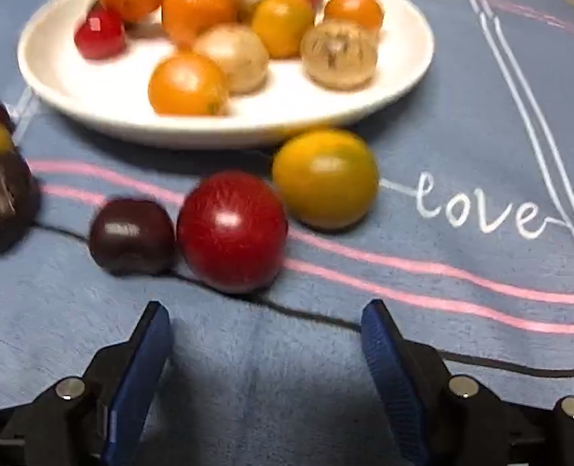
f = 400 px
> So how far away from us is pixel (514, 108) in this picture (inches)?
8.5 in
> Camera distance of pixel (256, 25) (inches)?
8.1 in
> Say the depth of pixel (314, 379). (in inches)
4.9 in
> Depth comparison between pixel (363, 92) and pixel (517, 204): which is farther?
pixel (363, 92)
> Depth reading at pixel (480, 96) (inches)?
8.7 in
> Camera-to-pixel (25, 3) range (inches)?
10.7 in
